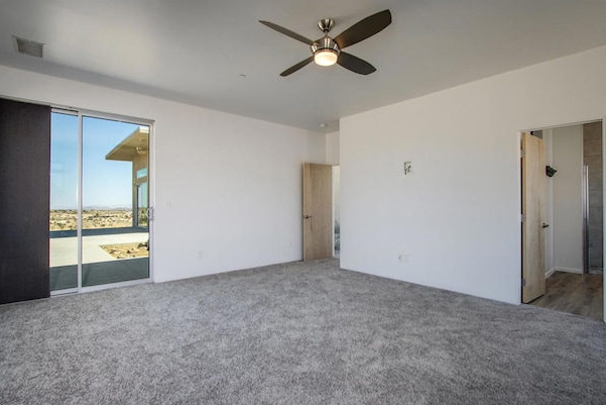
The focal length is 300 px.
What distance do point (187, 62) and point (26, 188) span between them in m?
2.61

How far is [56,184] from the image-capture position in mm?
4005

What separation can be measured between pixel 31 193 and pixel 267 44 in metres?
3.51

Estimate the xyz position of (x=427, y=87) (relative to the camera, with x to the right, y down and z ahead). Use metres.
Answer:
(1.72, -1.59, 4.16)

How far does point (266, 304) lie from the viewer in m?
3.64

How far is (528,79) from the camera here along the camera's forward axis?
355 centimetres

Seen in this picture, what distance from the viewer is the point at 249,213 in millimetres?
5735

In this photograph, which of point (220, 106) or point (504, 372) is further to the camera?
point (220, 106)

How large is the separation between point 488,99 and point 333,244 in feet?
13.7

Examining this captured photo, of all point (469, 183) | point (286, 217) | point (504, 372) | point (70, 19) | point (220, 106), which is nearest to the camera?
point (504, 372)

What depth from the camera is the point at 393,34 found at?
2.84m

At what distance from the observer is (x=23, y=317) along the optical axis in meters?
3.19

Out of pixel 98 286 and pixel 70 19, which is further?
pixel 98 286

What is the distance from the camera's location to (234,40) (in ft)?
9.68

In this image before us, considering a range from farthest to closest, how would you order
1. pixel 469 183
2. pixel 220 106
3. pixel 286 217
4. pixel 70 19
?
pixel 286 217 > pixel 220 106 > pixel 469 183 > pixel 70 19

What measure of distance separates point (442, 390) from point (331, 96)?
3.81m

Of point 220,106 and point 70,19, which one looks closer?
point 70,19

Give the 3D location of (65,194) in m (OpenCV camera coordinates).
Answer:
(-3.26, -0.11, 4.06)

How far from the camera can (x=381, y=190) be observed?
16.6 ft

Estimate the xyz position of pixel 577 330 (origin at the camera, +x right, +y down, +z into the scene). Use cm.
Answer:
(266, 124, 289)

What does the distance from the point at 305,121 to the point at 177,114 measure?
2.36m

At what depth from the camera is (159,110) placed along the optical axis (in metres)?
4.70

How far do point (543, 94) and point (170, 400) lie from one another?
4651 mm
